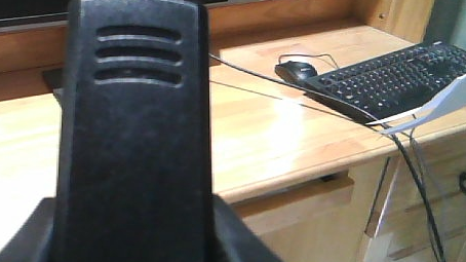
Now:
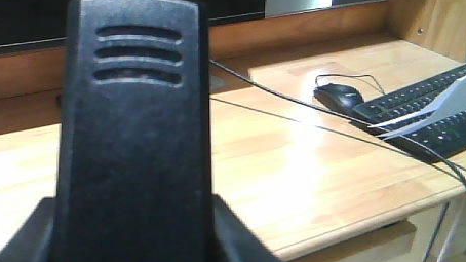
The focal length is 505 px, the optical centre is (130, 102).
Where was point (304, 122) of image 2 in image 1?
[263, 93]
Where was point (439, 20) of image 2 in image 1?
[397, 5]
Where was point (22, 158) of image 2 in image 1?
[8, 122]
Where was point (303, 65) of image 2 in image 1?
[270, 46]
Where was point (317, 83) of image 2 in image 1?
[279, 61]
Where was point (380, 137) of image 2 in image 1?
[327, 104]
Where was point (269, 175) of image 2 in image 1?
[225, 135]
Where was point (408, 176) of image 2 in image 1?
[346, 136]
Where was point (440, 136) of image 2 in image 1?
[380, 103]
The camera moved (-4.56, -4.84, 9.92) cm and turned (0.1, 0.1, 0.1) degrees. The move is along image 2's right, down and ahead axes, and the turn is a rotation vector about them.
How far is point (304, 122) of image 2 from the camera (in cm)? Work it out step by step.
Same point in image 1: (263, 93)
Lens distortion: small
With the camera's turn undone = (263, 93) rotated by (-0.1, -0.1, -0.1) degrees = (262, 94)
Parallax in x = 262 - 304 = -42 px
Pixels from centre = 262 - 130 = 132 px
Depth = (focal length * move right - pixels from centre * move ahead) / parallax = (505 * (-4.56) - 132 * 9.92) / (-42) = (-2302.8 - 1309.44) / (-42) = -3612.24 / (-42) = 86.0 cm
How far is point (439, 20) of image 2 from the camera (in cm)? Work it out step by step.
Same point in image 1: (397, 5)
Lens distortion: small
With the camera's turn undone = (397, 5) rotated by (-0.1, -0.1, -0.1) degrees = (396, 6)
Parallax in x = 396 - 439 = -43 px
Pixels from centre = 396 - 130 = 266 px
Depth = (focal length * move right - pixels from centre * move ahead) / parallax = (505 * (-4.56) - 266 * 9.92) / (-43) = (-2302.8 - 2638.72) / (-43) = -4941.52 / (-43) = 114.9 cm
